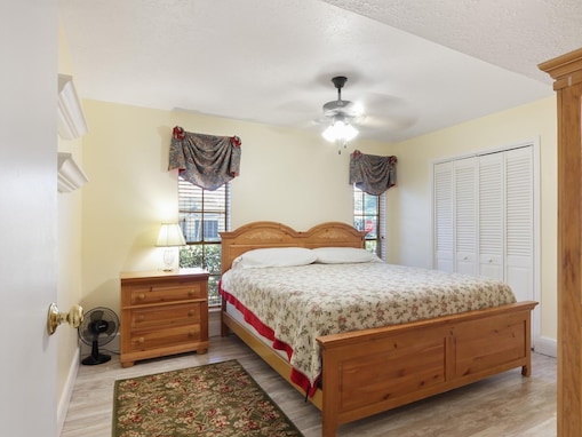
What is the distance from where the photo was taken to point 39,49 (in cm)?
70

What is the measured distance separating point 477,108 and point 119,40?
3406 mm

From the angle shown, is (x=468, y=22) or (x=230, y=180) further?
(x=230, y=180)

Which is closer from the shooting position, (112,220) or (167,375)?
(167,375)

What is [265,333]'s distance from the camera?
2.60 m

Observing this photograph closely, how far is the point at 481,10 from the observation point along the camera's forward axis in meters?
1.60

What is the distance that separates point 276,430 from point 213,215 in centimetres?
256

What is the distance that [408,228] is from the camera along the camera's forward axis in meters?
5.01

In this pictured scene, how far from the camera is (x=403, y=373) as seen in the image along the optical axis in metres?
2.16

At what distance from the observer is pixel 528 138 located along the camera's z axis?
138 inches

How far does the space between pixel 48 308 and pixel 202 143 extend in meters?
3.26

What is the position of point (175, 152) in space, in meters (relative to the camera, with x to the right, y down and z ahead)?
(-1.22, -0.69, 3.72)

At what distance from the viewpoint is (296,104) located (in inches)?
141

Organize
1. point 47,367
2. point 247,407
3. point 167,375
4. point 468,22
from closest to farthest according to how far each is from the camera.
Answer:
point 47,367, point 468,22, point 247,407, point 167,375

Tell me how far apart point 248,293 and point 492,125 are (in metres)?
3.25

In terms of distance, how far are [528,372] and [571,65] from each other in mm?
2621

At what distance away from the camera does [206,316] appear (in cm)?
335

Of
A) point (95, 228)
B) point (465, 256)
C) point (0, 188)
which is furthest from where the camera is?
point (465, 256)

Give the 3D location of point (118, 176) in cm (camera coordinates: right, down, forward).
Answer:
(-177, -43, 360)

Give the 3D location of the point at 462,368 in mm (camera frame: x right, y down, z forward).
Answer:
(1203, 1054, 2388)

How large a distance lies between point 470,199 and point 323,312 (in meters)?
2.99

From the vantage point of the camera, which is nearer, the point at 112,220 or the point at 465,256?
the point at 112,220

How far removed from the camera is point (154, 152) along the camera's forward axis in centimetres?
375
